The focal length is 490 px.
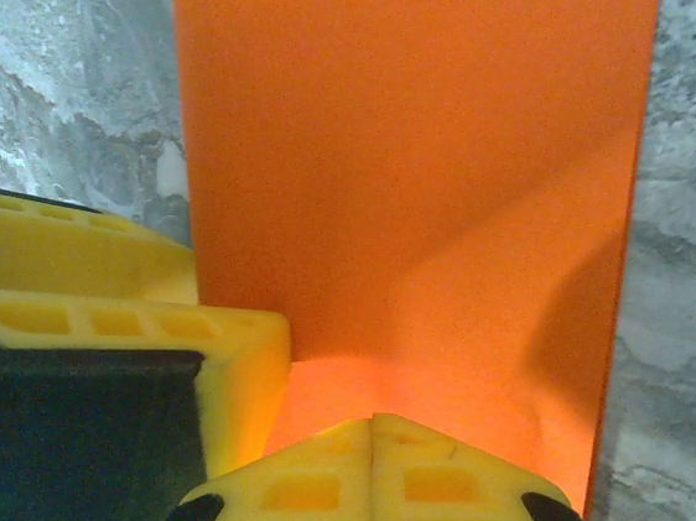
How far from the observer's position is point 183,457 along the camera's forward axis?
0.075 meters

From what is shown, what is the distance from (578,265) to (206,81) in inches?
3.76

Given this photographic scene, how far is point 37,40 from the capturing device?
0.190 meters

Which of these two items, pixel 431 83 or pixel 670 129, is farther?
pixel 431 83

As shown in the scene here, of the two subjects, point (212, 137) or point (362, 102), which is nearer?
point (362, 102)

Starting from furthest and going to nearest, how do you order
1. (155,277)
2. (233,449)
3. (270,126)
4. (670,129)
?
(155,277) > (270,126) > (233,449) > (670,129)

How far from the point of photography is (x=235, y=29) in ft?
0.352

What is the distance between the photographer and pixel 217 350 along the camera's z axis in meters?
0.080

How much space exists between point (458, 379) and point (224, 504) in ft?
0.155

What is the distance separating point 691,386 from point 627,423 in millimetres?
11

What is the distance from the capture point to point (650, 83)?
2.39 inches

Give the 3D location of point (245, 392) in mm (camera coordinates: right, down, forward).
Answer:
(-17, 23, 83)

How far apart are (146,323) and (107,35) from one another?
11.6cm

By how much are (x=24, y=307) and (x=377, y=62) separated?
0.071 meters

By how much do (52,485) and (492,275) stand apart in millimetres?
71

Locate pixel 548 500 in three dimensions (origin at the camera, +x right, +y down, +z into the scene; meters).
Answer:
(0.026, 0.031, 0.061)

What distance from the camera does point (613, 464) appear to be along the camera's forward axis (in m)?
0.075

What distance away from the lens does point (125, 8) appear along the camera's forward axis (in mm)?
142

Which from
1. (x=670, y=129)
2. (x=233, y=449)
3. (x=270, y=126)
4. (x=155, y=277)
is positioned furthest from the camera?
(x=155, y=277)

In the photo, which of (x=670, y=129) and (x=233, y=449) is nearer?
(x=670, y=129)

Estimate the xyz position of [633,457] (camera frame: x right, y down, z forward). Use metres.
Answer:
(0.044, 0.030, 0.072)

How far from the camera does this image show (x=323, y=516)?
0.196 feet

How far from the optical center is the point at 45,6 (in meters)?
0.179
